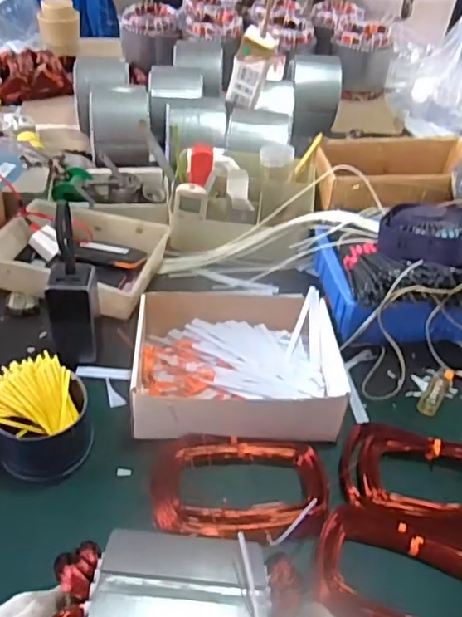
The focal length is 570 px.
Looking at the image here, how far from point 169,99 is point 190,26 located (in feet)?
1.309

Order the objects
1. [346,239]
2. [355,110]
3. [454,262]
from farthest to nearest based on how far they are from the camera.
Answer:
[355,110] → [346,239] → [454,262]

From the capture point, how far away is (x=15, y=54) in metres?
1.378

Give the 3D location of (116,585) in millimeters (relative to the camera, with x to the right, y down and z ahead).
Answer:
(-68, 161, 340)

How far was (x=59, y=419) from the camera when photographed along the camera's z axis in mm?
618

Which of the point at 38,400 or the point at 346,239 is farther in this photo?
the point at 346,239

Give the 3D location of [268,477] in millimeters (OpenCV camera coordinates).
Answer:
(40, 184, 636)

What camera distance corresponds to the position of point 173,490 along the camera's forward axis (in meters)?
0.609

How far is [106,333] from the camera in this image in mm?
776

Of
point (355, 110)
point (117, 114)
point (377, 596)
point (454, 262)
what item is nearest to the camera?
point (377, 596)

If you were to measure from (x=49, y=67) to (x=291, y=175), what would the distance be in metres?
0.800

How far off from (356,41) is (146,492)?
4.068ft

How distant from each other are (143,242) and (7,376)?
0.349 meters

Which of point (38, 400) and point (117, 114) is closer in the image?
point (38, 400)

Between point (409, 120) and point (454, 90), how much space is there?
0.114 m

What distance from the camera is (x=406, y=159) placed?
1007mm

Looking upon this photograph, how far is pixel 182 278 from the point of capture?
35.35 inches

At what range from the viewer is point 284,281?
90.2 centimetres

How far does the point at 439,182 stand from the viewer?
0.898 m

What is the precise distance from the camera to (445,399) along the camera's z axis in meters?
0.750

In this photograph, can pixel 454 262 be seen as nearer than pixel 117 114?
Yes

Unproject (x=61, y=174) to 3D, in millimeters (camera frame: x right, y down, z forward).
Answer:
(-304, -241, 993)

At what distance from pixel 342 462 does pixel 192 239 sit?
1.373ft
